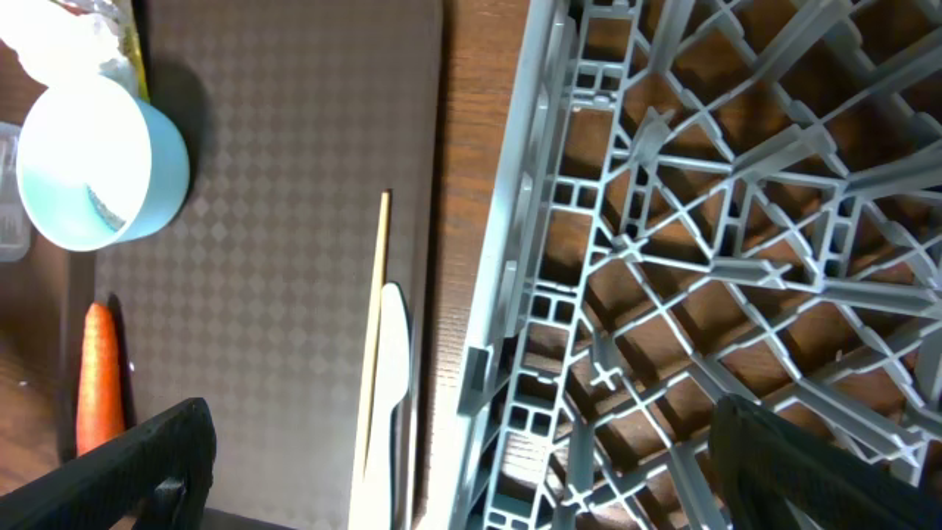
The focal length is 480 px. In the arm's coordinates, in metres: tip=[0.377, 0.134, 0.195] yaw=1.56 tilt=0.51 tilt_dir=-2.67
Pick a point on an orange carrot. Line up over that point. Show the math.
Orange carrot: pixel (99, 420)
Spot straight below the gripper: (551, 327)
Offset right in the picture ≈ -0.332 m
Offset up in the picture ≈ -0.080 m
Picture right, in the arm's axes = (cos(yaw), sin(yaw)) = (cos(1.56), sin(1.56)) = (0.011, 1.000)
Picture up, in the arm's axes = (-sin(yaw), cos(yaw)) = (-1.000, 0.011)
Move = offset right × picture right + offset up × picture up = -0.332 × (0.011, 1.000) + (-0.080) × (-1.000, 0.011) = (0.076, -0.333) m
New position = tip + move = (0.377, 0.134) + (0.076, -0.333) = (0.453, -0.199) m
Length of the move = √(0.076² + (-0.333)²) = 0.342 m
Lined up to begin with (within 0.02 m)? 0.342 ≥ 0.02, so no
